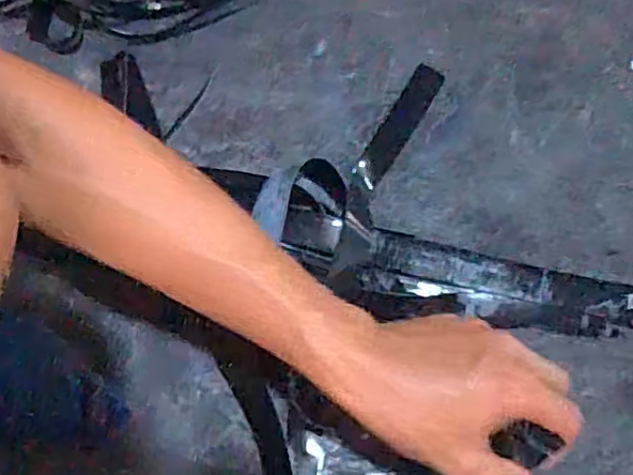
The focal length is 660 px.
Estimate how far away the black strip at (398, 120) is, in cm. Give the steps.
Endpoints: (435, 69), (358, 185)
Physical size ≈ 11.9 cm
Size in the image = √((435 - 358)² + (185 - 69)²) = 139 px
Depth = focal length × physical size / size in the image = 660 × 11.9 / 139 = 56.5 cm
